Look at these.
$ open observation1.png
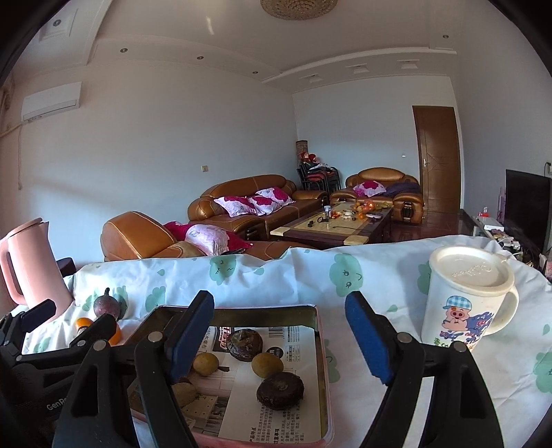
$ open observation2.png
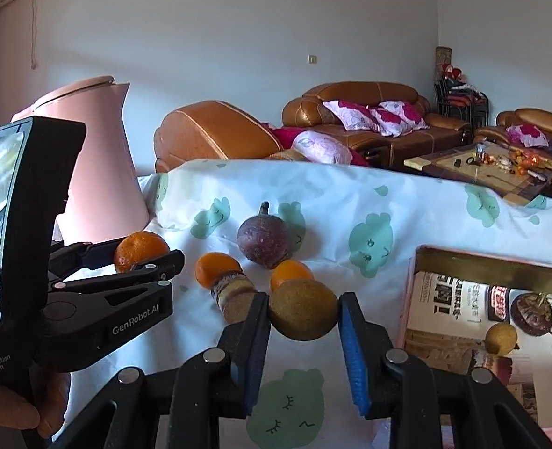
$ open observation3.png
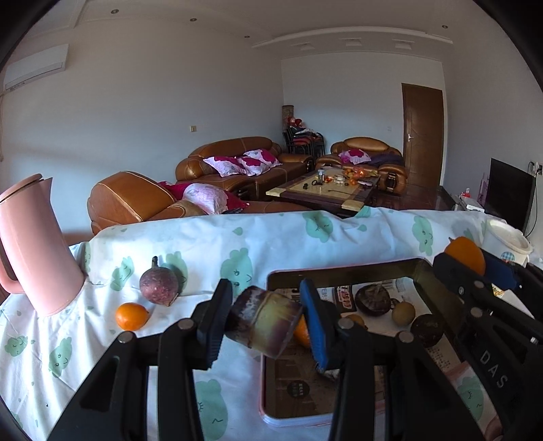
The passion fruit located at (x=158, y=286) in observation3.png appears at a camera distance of 21 centimeters.
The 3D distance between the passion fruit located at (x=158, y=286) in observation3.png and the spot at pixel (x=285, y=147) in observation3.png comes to 438 centimeters.
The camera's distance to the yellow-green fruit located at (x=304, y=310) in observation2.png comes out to 11 centimeters.
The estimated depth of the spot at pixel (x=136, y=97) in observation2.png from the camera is 190 centimeters.
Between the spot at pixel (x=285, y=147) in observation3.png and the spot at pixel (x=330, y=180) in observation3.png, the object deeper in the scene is the spot at pixel (x=285, y=147) in observation3.png.
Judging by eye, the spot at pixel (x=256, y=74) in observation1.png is 305 centimeters from the camera.
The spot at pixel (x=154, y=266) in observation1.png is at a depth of 31 centimeters.
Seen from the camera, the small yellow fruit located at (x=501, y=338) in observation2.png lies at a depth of 14 centimeters.
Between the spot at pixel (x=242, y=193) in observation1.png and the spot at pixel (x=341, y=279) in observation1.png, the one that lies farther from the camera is the spot at pixel (x=242, y=193) in observation1.png.
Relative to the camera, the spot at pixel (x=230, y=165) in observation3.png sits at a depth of 229 centimeters.
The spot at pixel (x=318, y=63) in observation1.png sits 272 centimeters from the camera.
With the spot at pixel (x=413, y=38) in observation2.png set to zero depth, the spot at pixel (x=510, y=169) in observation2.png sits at -166 centimeters.
